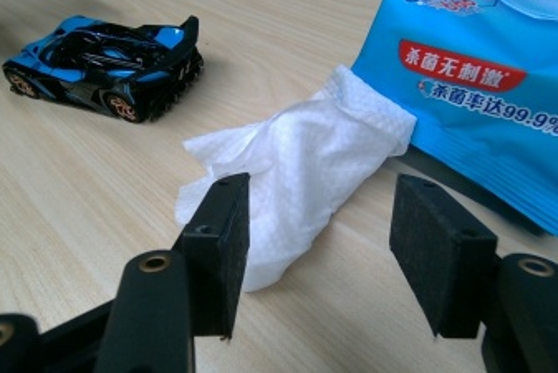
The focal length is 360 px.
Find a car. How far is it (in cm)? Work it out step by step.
Location: (115, 70)
Endpoints: (2, 67), (201, 70)
Size in pixels = sqrt((201 - 2)**2 + (70 - 67)**2) = 199 px
Physical size ~ 12.6 cm
Distance = focal length * physical size / size in pixels = 360 * 12.6 / 199 = 22.8 cm
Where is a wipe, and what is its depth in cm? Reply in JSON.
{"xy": [308, 153], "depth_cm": 11.6}
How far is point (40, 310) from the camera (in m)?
0.147
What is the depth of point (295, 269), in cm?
14.5
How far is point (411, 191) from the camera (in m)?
0.091
